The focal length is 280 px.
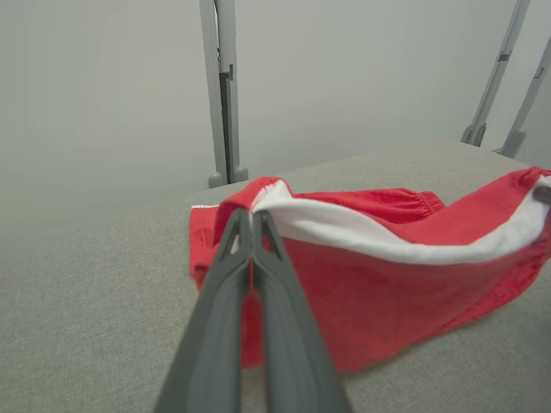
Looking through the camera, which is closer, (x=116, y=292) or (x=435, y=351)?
(x=435, y=351)

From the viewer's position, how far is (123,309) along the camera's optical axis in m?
0.245

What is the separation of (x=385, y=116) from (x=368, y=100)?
103 mm

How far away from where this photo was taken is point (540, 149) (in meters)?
1.113

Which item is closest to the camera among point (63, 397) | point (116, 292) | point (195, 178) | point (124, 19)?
point (63, 397)

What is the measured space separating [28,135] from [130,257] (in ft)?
1.345

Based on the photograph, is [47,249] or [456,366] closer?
[456,366]

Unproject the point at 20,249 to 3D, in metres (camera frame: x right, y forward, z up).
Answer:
(-0.310, 0.316, -0.054)

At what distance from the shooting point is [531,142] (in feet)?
3.714

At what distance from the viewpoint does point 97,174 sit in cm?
58.7

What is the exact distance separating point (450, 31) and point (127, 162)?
1016mm

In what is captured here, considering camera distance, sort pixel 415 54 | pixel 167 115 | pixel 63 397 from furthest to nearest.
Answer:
pixel 415 54 → pixel 167 115 → pixel 63 397

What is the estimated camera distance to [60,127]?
0.510 m

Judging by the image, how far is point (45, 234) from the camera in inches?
13.54

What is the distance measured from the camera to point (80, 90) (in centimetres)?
49.8

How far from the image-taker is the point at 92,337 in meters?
0.222

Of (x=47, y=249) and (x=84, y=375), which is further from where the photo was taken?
(x=47, y=249)

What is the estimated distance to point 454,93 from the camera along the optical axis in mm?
1035

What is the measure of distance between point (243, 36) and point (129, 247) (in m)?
0.512

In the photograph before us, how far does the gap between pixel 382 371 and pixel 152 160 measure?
598 mm

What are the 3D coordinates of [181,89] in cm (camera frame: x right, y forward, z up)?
(-20.3, 58.4, 25.0)

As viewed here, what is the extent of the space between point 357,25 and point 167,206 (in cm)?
66.6

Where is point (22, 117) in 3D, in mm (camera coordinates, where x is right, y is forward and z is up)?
(-467, 471, 165)
